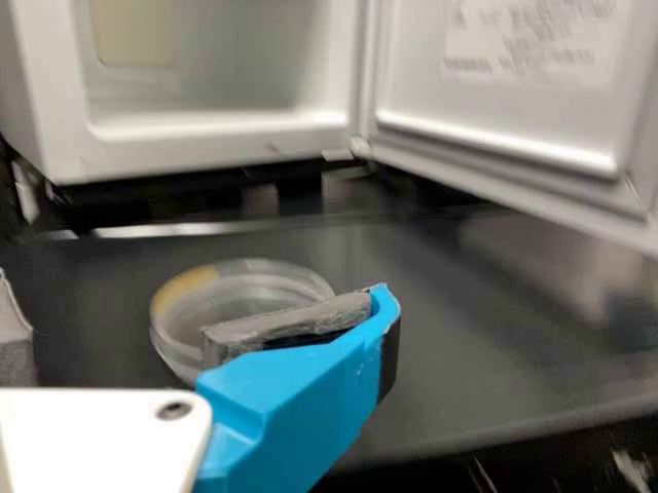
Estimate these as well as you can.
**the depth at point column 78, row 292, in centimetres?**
Roughly 29.1cm from the viewpoint.

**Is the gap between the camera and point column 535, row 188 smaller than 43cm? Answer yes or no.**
Yes

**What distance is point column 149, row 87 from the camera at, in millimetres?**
Estimated at 691mm.

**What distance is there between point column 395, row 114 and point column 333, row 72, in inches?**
4.4in or so.

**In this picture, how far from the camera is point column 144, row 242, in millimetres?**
370mm from the camera.

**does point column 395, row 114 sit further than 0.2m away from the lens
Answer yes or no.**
Yes

